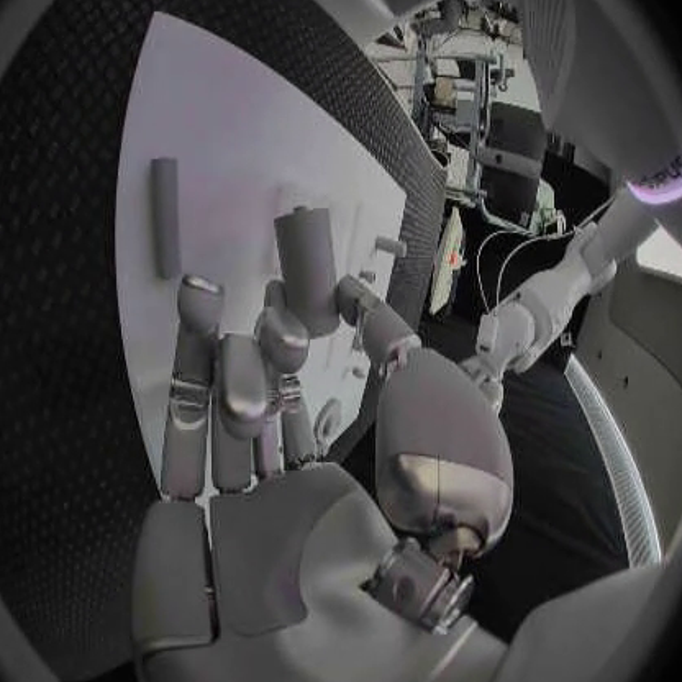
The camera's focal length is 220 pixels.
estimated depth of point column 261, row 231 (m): 0.147
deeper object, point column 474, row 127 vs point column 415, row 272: point column 474, row 127
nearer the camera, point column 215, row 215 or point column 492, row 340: point column 215, row 215
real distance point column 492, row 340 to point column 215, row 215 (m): 0.431
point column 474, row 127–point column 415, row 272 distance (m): 0.891
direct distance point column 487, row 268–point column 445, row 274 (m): 1.020
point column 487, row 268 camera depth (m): 1.965
